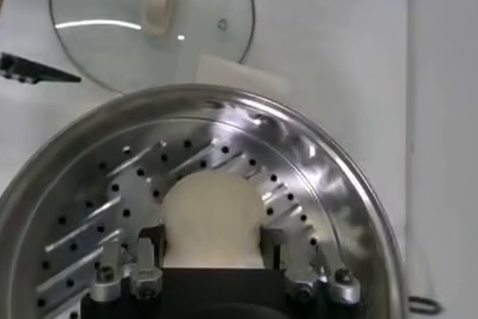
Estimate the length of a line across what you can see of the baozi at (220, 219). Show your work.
Actual size ≈ 6.2 cm
Edges: (164, 219), (263, 219)
Apparent size = 263 - 164 = 99 px
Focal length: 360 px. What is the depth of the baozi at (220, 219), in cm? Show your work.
Depth = focal length · actual size / apparent size = 360 · 6.2 / 99 = 22.5 cm
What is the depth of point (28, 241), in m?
0.24
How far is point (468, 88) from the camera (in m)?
0.46
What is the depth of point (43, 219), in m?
0.25
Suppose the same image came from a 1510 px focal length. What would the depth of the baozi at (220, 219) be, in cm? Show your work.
Depth = focal length · actual size / apparent size = 1510 · 6.2 / 99 = 94.6 cm
